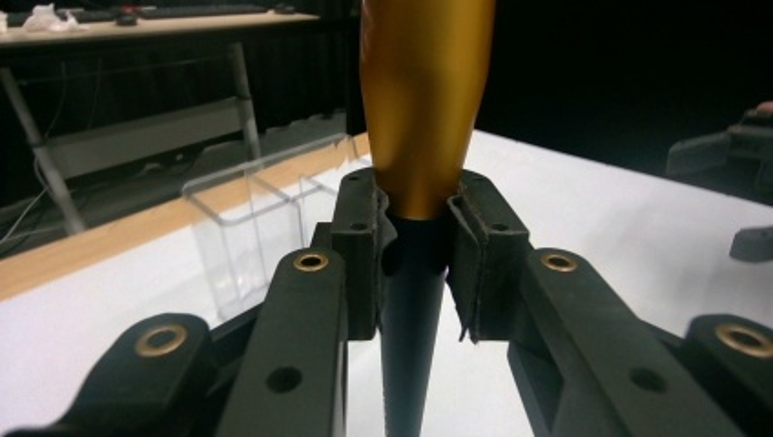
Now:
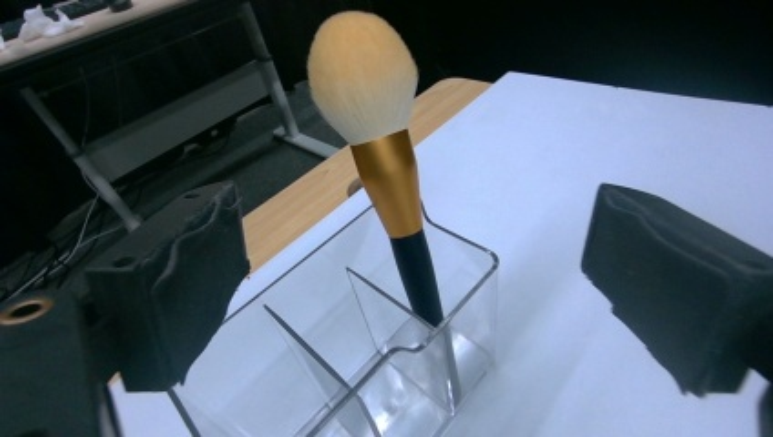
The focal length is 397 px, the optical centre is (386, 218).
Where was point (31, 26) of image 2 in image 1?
[38, 20]
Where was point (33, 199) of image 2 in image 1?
out of view
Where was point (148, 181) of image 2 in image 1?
[99, 189]
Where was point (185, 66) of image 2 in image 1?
[166, 89]
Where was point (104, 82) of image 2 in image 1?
[84, 86]
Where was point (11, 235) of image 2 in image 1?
out of view
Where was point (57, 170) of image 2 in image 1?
[10, 156]
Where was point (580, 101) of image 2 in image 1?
[490, 146]
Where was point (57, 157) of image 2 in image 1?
[14, 144]
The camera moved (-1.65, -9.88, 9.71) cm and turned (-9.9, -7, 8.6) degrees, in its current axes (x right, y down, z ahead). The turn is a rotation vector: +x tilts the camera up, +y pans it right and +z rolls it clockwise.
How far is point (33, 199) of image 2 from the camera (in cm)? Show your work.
In image 1: out of view, so can't triangulate
Depth by eye ≈ 126.4 cm
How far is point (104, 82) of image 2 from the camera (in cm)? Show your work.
In image 1: (84, 86)
Lens distortion: small
Corrected for the turn = (84, 86) rotated by (9.9, 7, -8.6) degrees = (118, 64)
Disparity in y = 64 − 82 = -18 px
Pixels from centre = 64 − 218 = -154 px
Depth = (focal length × move down − pixels from centre × move ahead) / disparity = (397 × (-9.88) − (-154) × 9.71) / (-18) = (-3922.36 − (-1495.34)) / (-18) = -2427.02 / (-18) = 134.8 cm
